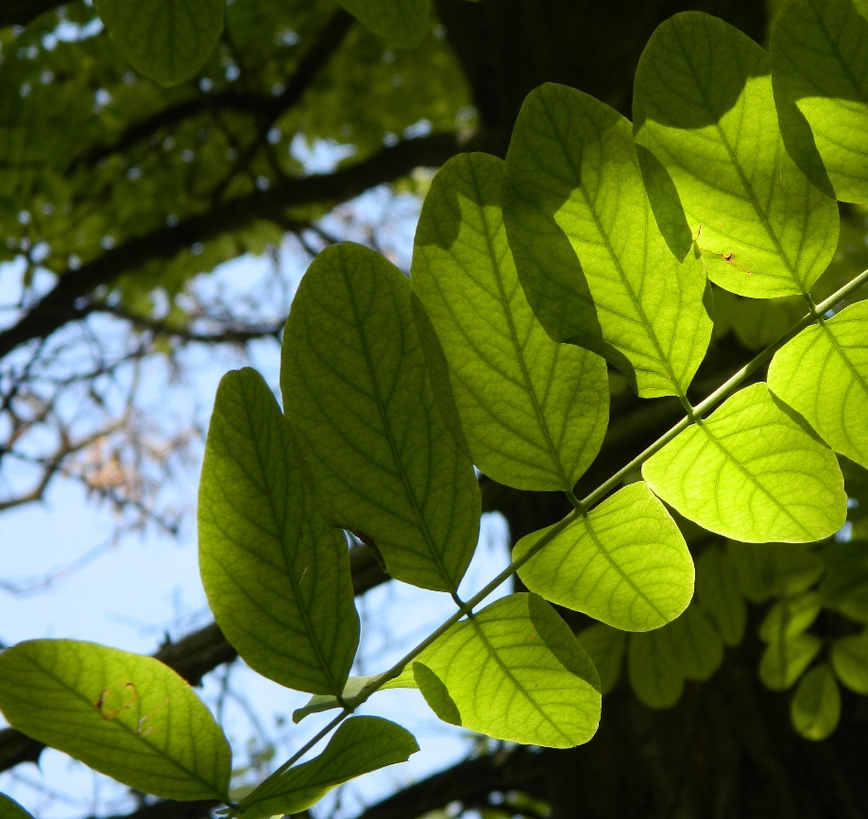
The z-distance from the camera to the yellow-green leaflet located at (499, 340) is 0.152 m.
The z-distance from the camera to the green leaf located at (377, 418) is 0.150 m.
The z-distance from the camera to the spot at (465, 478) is 0.153 m.
